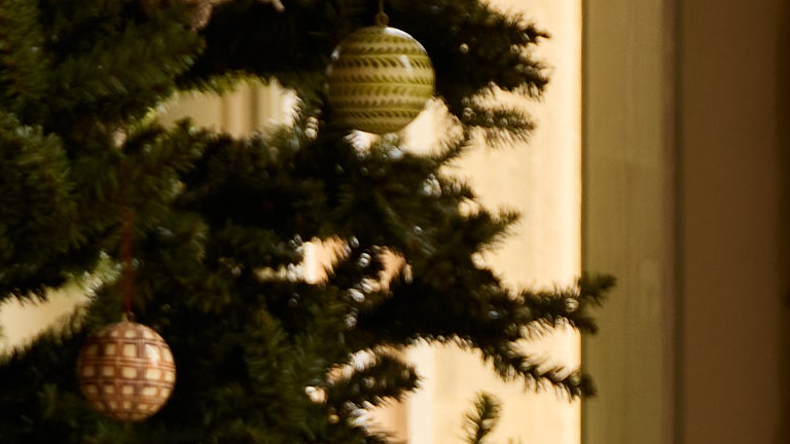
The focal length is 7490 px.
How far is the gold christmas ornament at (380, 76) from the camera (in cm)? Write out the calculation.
Opposite edges: (381, 19), (381, 135)
True size ≈ 9.3 cm
Apparent size = 135 - 19 = 116 px
Depth = focal length · true size / apparent size = 7490 · 9.3 / 116 = 600.5 cm
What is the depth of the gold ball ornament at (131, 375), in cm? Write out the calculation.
Opposite edges: (129, 316), (129, 421)
True size ≈ 8.1 cm
Apparent size = 421 - 316 = 105 px
Depth = focal length · true size / apparent size = 7490 · 8.1 / 105 = 577.8 cm
